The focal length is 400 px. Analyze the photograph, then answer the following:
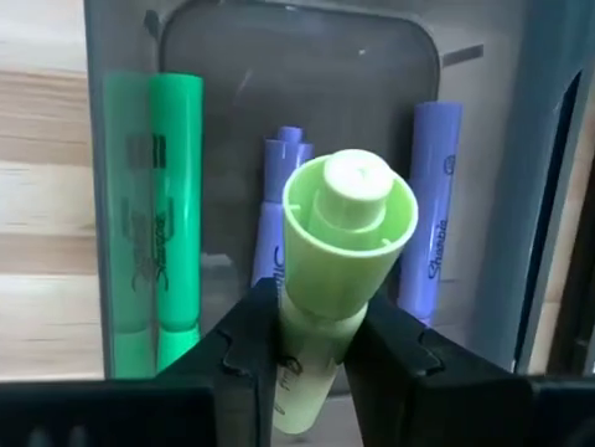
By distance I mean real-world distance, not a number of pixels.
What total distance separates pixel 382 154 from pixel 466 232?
62 mm

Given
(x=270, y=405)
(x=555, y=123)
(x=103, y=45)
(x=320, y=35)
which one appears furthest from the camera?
(x=555, y=123)

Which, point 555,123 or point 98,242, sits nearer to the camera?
point 98,242

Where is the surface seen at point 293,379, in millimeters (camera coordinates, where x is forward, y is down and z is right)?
(93, 36, -1)

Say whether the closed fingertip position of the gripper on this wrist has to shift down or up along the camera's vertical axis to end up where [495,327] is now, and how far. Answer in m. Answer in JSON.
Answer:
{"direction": "down", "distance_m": 0.037}

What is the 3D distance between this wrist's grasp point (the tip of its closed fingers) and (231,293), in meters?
0.08

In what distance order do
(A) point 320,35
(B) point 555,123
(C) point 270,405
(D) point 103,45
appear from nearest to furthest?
(C) point 270,405
(D) point 103,45
(A) point 320,35
(B) point 555,123

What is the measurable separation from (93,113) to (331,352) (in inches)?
5.00

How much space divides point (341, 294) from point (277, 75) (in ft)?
0.40

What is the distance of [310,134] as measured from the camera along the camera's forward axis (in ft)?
0.57

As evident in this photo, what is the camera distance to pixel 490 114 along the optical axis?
0.20m

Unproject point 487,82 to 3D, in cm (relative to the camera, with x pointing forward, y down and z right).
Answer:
(19.1, -6.5, 8.8)

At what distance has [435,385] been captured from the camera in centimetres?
5.6

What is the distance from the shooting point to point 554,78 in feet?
0.62

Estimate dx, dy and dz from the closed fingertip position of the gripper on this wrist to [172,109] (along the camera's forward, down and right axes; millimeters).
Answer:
(31, -59, -49)

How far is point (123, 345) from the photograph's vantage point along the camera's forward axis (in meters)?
0.17

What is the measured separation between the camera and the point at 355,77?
17.3 centimetres

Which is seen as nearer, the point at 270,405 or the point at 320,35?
the point at 270,405

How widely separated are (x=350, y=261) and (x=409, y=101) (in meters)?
0.14

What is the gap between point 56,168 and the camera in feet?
0.49

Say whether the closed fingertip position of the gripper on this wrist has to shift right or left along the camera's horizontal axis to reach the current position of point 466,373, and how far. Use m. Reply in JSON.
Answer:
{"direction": "right", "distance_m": 0.020}

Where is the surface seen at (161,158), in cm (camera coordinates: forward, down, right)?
(14.4, -2.4, -5.0)

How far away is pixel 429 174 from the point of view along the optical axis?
176mm

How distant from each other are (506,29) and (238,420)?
0.676ft

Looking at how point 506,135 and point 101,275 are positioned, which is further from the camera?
point 506,135

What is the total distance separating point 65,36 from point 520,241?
0.721 ft

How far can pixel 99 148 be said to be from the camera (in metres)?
0.15
